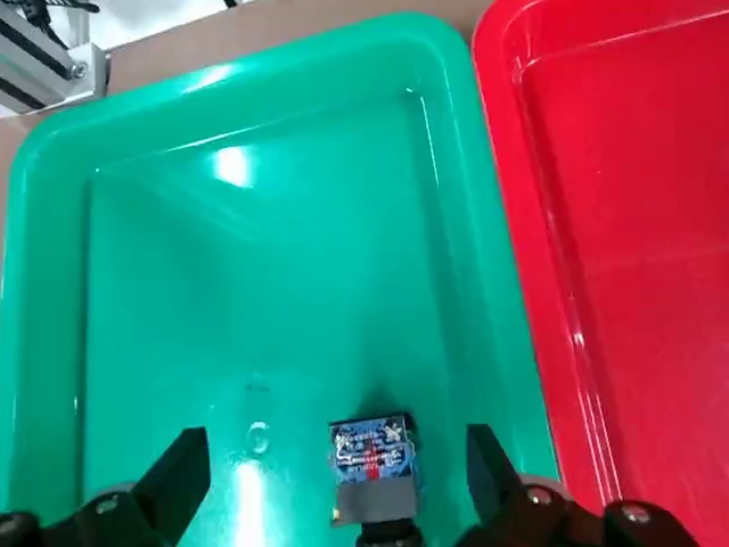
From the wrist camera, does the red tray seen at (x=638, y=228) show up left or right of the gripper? Right
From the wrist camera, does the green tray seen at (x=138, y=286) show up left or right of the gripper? Left
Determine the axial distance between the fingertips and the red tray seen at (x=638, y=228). About 53 millimeters
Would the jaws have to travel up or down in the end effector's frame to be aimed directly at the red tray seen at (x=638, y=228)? Up
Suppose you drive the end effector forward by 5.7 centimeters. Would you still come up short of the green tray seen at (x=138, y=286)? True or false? True
